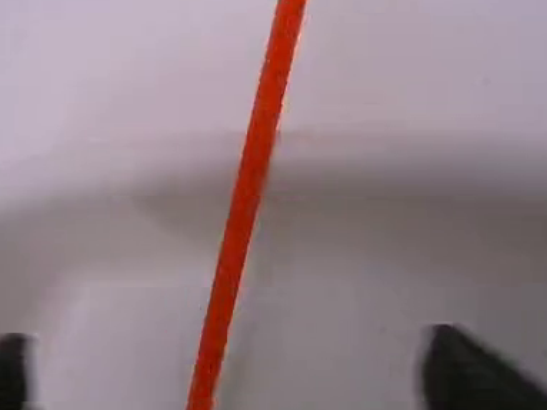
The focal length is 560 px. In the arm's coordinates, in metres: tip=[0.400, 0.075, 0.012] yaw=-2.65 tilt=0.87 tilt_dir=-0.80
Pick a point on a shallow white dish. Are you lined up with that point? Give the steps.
Shallow white dish: pixel (540, 249)
Spot straight below the gripper: (293, 366)
Gap right in the picture ≈ 0.060 m
Gap up in the picture ≈ 0.025 m
Picture right, in the arm's axes = (cos(yaw), sin(yaw)) = (cos(-2.65), sin(-2.65)) = (-0.882, -0.472)
Picture up, in the arm's axes = (-sin(yaw), cos(yaw)) = (0.472, -0.882)
Move = gap right × picture right + gap up × picture up = 0.060 × (-0.882, -0.472) + 0.025 × (0.472, -0.882) = (-0.041, -0.050) m
Goal = tip + move = (0.400, 0.075) + (-0.041, -0.050) = (0.359, 0.025) m
Length of the move = √((-0.041)² + (-0.050)²) = 0.065 m
Lined up (within 0.02 m)? 0.065 ≥ 0.02, so no
